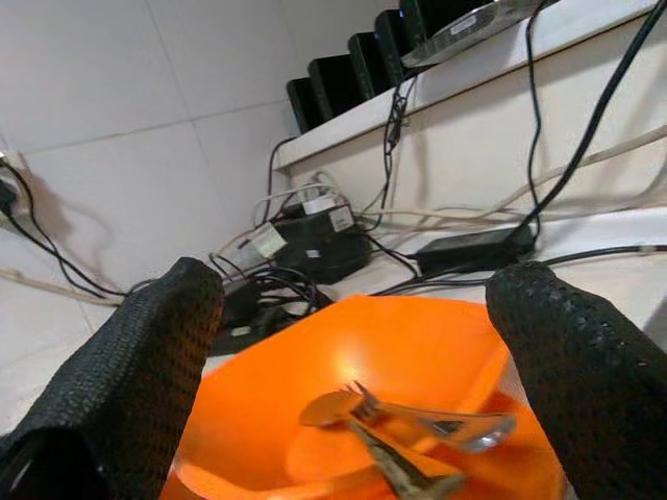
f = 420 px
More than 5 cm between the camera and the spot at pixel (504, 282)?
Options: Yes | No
Yes
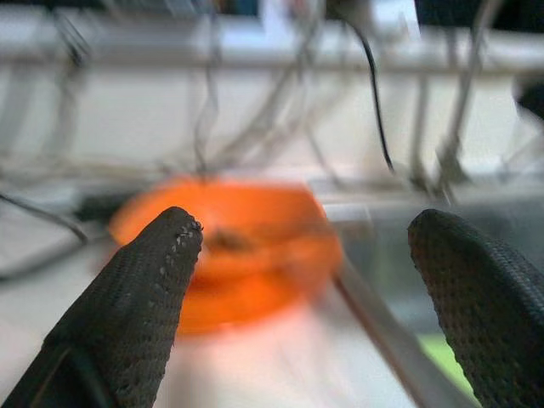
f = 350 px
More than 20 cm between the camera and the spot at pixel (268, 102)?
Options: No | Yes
Yes
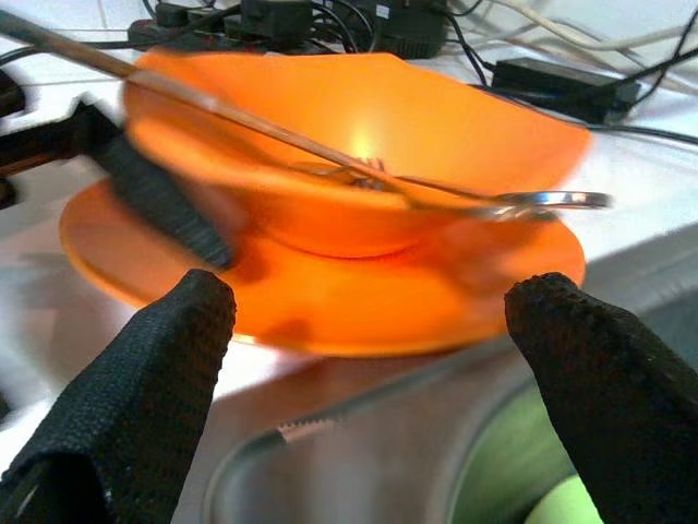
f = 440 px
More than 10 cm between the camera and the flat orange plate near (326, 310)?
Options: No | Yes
Yes
